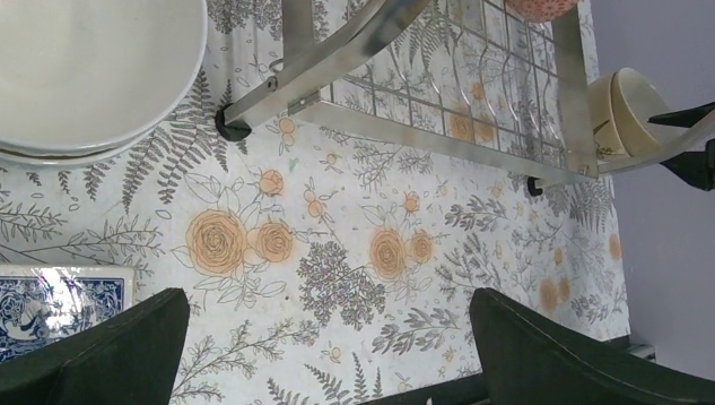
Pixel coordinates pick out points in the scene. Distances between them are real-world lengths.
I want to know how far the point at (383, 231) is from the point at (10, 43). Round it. 26 cm
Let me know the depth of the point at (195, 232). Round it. 28 cm
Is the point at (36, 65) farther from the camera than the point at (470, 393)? no
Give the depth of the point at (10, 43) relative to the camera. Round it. 20 cm
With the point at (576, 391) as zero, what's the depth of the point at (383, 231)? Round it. 30 cm
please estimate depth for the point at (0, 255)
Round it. 21 cm
